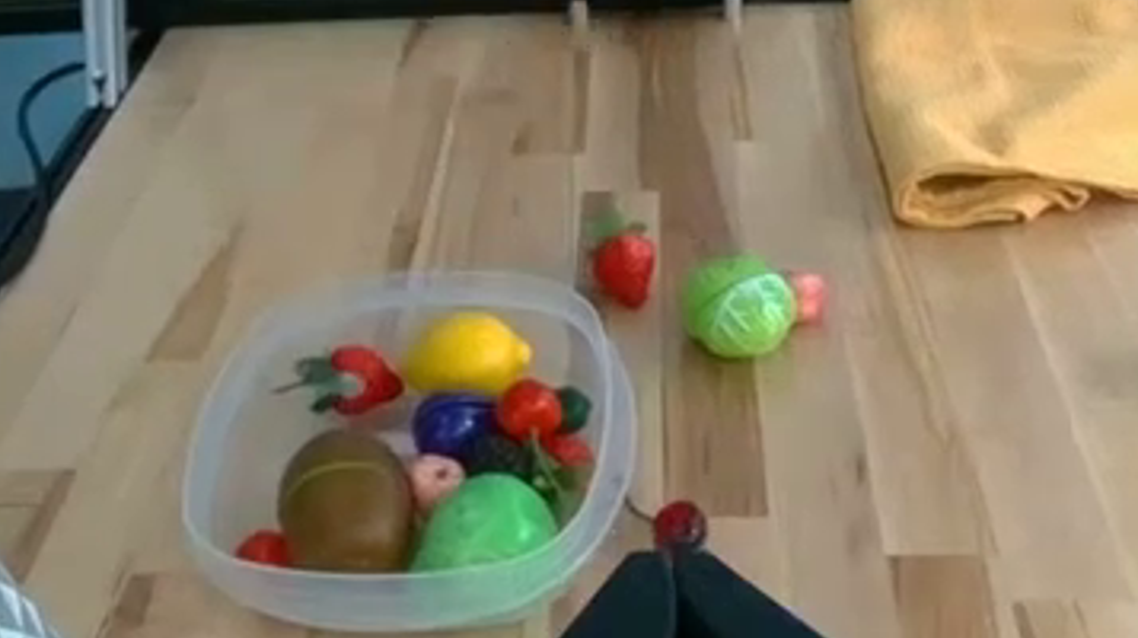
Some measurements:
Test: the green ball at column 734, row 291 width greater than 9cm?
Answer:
no
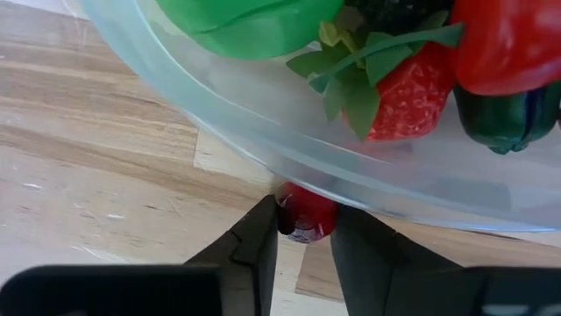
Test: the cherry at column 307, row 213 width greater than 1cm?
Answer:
yes
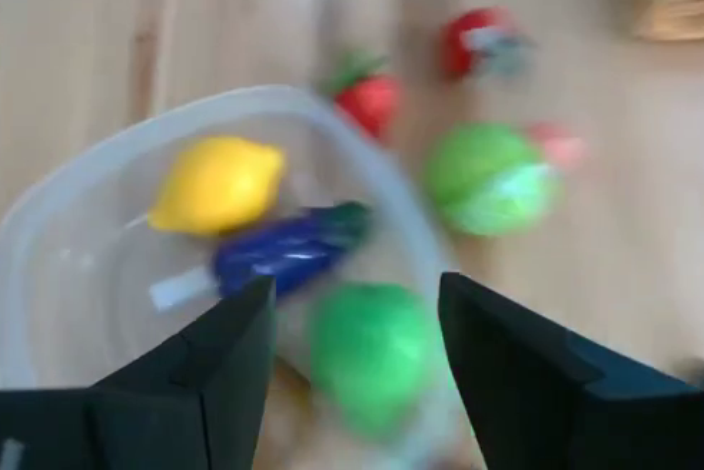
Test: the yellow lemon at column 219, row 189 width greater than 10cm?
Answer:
no
